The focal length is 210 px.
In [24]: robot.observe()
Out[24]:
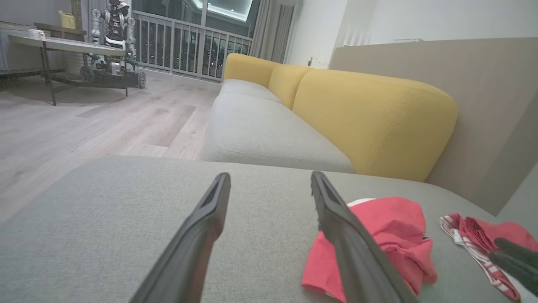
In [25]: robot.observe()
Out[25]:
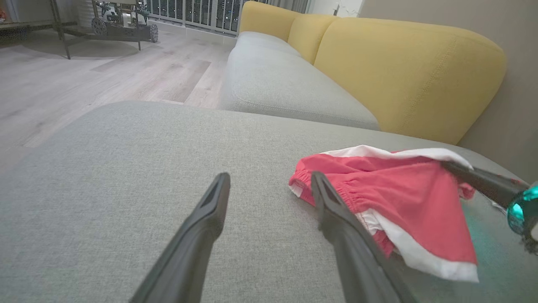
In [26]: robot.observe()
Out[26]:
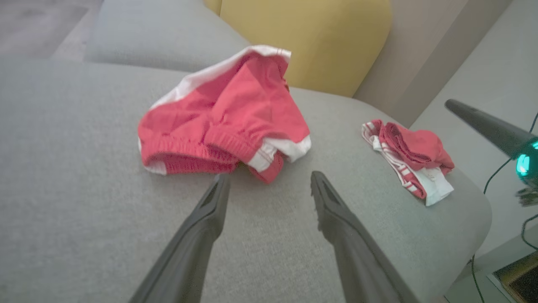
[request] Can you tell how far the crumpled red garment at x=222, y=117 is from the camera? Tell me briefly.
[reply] 0.19 m.
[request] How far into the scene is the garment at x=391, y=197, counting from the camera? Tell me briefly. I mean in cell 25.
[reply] Somewhere near 0.20 m.
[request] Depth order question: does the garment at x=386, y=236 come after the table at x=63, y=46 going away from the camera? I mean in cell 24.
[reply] no
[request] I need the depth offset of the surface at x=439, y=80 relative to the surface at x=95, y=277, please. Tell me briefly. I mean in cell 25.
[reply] It's 0.44 m farther away.
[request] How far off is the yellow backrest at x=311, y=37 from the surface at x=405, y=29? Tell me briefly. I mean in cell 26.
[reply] Somewhere around 0.32 m.
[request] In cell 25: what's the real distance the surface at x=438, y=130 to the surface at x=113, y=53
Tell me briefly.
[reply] About 2.24 m apart.
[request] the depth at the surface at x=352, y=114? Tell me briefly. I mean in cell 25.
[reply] About 0.69 m.
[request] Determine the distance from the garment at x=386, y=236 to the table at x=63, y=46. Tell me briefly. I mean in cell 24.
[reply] Somewhere around 2.03 m.
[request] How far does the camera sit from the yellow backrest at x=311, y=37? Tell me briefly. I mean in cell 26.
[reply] Its depth is about 0.63 m.
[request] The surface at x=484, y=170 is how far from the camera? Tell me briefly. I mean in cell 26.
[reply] 0.65 m or so.
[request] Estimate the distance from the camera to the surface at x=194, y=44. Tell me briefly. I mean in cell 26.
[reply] Depth: 0.56 m.
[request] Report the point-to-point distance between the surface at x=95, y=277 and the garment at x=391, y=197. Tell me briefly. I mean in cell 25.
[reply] I'd say 0.27 m.
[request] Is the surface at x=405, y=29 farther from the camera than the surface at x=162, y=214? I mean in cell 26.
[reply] yes
